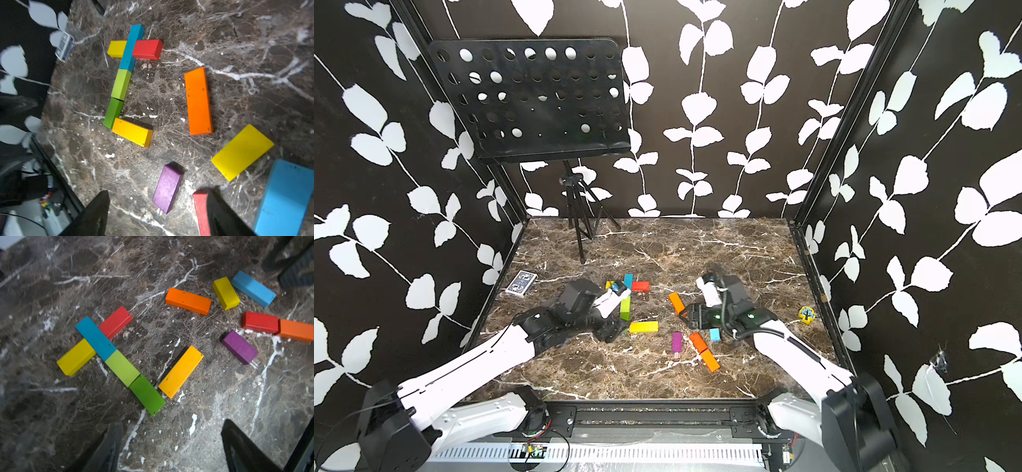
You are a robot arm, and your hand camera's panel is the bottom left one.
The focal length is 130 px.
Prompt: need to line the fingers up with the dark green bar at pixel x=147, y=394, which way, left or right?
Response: Left

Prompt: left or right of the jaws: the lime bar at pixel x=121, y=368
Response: Left

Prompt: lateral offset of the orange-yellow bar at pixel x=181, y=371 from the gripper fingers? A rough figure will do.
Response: Right: 20 mm

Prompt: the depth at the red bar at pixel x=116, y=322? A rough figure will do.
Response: 251 mm

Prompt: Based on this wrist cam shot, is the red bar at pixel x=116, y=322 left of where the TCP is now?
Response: Yes

